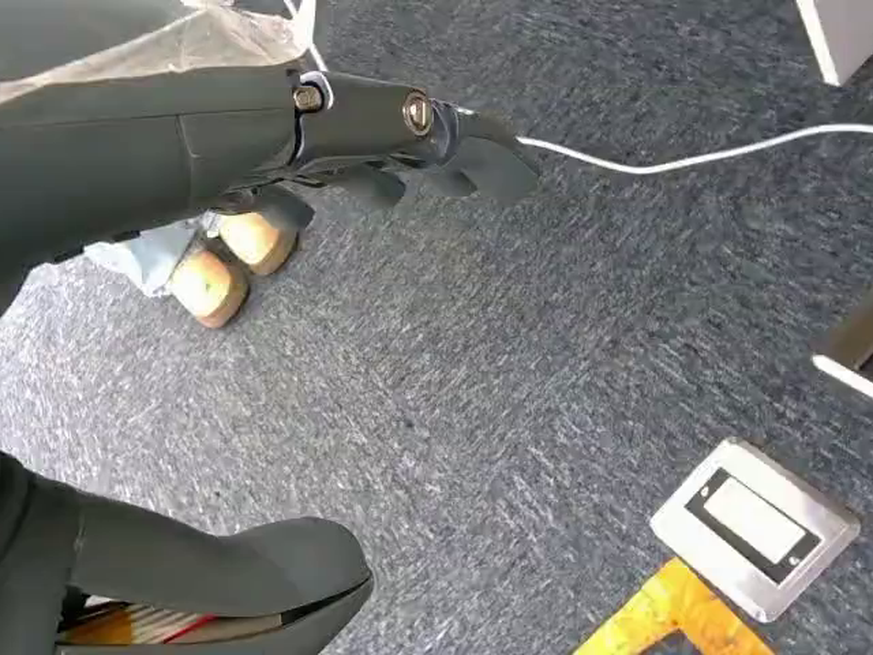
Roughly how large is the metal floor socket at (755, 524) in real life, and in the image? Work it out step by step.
Physical size ≈ 11.7 cm
Edge pixels: (708, 578), (796, 478)
Size in the image = √((796 − 708)² + (578 − 478)²) = 133 px
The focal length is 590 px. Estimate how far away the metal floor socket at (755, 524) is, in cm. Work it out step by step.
Depth = focal length × physical size / size in the image = 590 × 11.7 / 133 = 51.9 cm
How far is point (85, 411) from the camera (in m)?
1.050
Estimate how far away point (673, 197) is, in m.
0.662
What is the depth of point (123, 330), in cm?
108.5
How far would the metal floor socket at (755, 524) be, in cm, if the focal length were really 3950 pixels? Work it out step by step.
Depth = focal length × physical size / size in the image = 3950 × 11.7 / 133 = 347.5 cm
